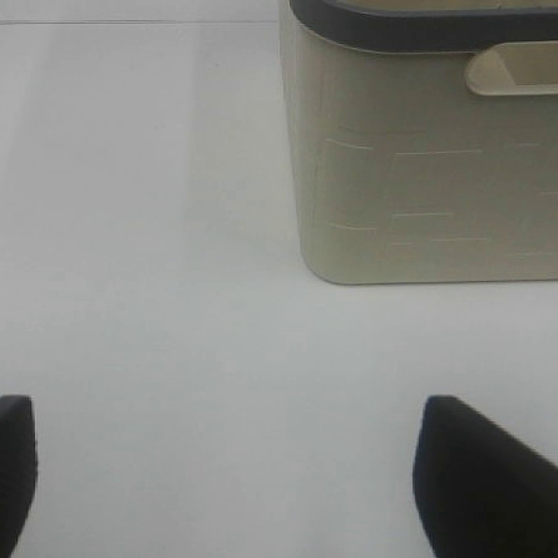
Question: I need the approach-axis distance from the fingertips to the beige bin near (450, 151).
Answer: 20.6 centimetres

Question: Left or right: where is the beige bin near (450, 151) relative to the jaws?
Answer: right

